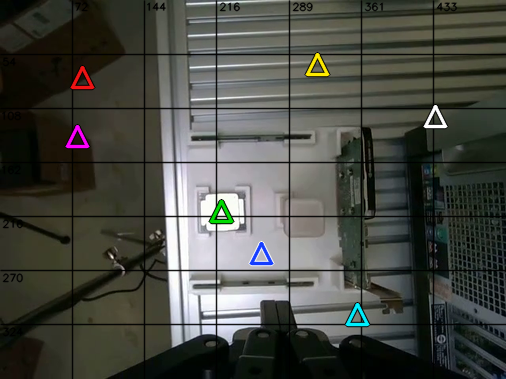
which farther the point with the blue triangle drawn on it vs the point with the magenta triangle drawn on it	point with the magenta triangle drawn on it
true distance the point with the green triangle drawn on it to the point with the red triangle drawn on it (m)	1.20
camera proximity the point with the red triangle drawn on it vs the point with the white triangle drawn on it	point with the white triangle drawn on it
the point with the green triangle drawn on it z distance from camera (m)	0.36
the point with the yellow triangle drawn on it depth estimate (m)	0.38
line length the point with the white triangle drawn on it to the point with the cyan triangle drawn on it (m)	0.26
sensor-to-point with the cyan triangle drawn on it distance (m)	0.37
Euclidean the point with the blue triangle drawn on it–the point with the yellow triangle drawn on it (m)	0.24
